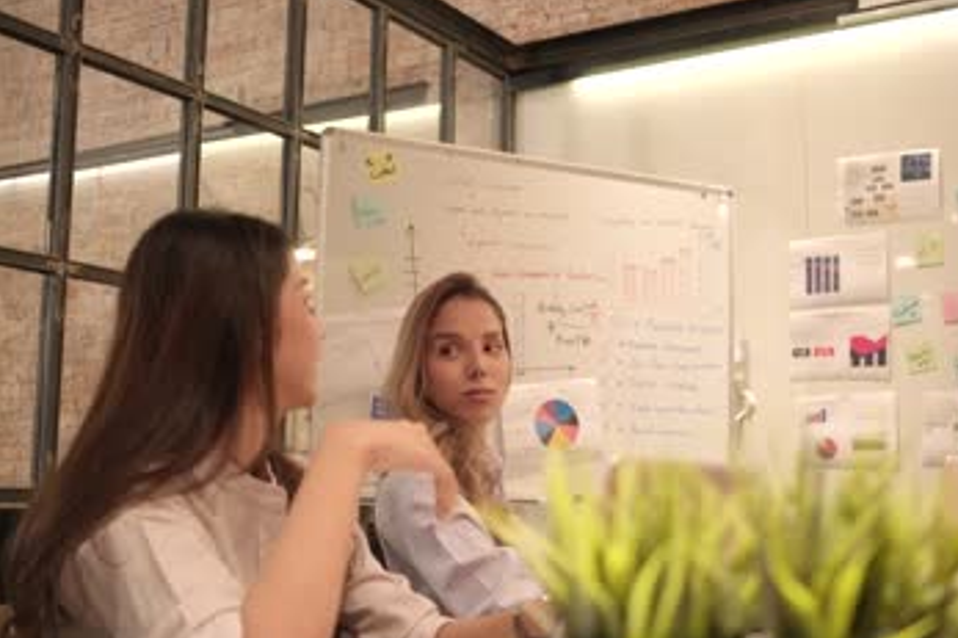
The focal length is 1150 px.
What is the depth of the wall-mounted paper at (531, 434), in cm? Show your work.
Edge pixels: (540, 380), (540, 501)
Physical size ≈ 34.4 cm
Size in the image = 501 - 380 = 121 px
Depth = focal length · physical size / size in the image = 1150 · 34.4 / 121 = 326.9 cm
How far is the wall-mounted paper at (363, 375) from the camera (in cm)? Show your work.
Edge pixels: (324, 315), (314, 442)
Physical size ≈ 34.4 cm
Size in the image = √((324 - 314)² + (442 - 315)²) = 127 px
Depth = focal length · physical size / size in the image = 1150 · 34.4 / 127 = 311.5 cm
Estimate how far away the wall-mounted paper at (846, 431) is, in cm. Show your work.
Edge pixels: (799, 426), (895, 426)
Physical size ≈ 31.4 cm
Size in the image = 895 - 799 = 96 px
Depth = focal length · physical size / size in the image = 1150 · 31.4 / 96 = 376.1 cm
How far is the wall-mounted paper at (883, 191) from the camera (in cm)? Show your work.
Edge pixels: (838, 188), (941, 188)
Physical size ≈ 34.0 cm
Size in the image = 941 - 838 = 103 px
Depth = focal length · physical size / size in the image = 1150 · 34.0 / 103 = 379.6 cm
